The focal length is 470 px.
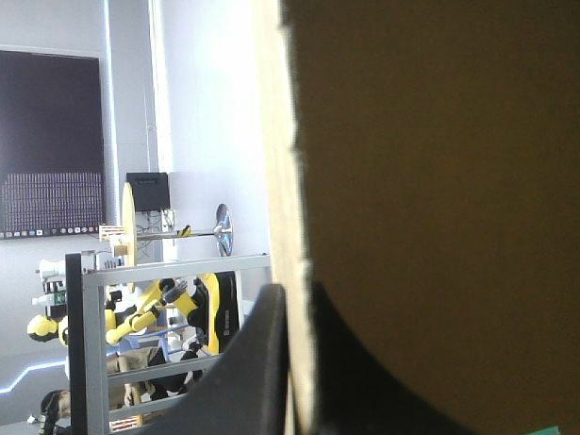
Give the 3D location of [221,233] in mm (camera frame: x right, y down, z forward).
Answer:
(-537, 125, 3645)

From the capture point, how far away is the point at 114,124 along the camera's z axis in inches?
187.38

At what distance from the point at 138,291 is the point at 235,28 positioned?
80.09 inches

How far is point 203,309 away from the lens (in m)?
3.602

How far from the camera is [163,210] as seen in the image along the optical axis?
192.04 inches

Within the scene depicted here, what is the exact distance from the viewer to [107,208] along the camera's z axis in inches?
187.87

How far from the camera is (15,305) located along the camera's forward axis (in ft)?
14.219

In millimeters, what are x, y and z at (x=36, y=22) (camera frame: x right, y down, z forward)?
(-2463, -1901, 4491)

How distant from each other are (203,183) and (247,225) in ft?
3.200

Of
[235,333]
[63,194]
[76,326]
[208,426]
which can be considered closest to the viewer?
[208,426]

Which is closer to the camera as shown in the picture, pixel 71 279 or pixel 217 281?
pixel 71 279

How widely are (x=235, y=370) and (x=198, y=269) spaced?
6.544ft

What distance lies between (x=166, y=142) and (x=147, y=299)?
1968 mm

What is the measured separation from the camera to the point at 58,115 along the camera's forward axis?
458.3 centimetres

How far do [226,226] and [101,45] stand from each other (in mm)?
2628

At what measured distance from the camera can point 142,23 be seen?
4.889 meters

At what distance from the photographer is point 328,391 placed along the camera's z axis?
73 millimetres

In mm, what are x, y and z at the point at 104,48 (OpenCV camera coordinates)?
(-1903, -1735, 4742)

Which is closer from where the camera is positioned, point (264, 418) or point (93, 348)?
point (264, 418)

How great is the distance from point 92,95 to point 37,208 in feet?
4.056

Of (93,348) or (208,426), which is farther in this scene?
(93,348)

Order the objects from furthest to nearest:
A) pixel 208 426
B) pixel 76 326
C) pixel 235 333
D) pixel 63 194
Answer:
pixel 63 194 → pixel 235 333 → pixel 76 326 → pixel 208 426

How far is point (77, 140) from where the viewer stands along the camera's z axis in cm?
465.6
